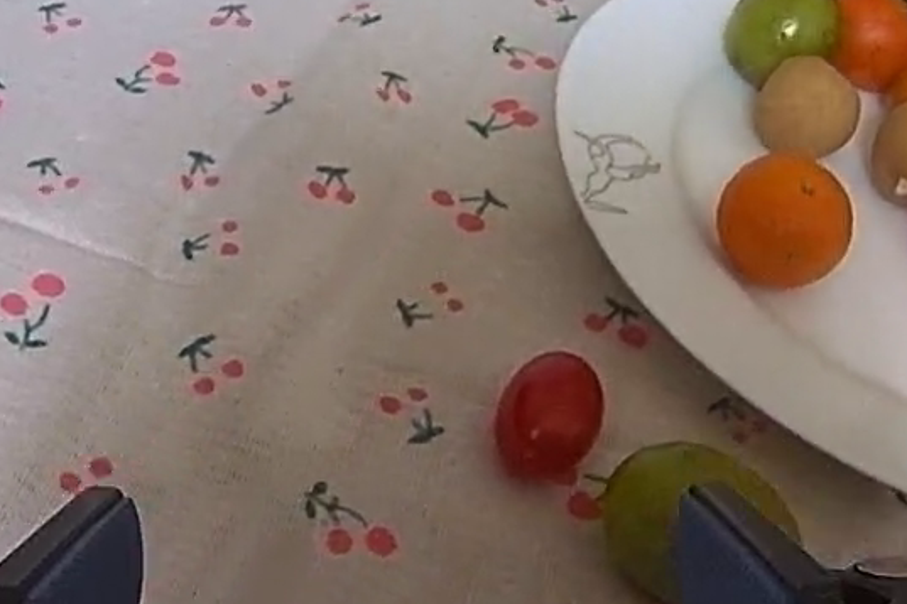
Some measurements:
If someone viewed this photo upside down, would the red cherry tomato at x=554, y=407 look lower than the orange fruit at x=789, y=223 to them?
no
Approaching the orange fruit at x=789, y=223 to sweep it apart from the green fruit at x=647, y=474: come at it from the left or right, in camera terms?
left
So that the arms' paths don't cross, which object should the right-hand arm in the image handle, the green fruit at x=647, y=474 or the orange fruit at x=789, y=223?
the orange fruit
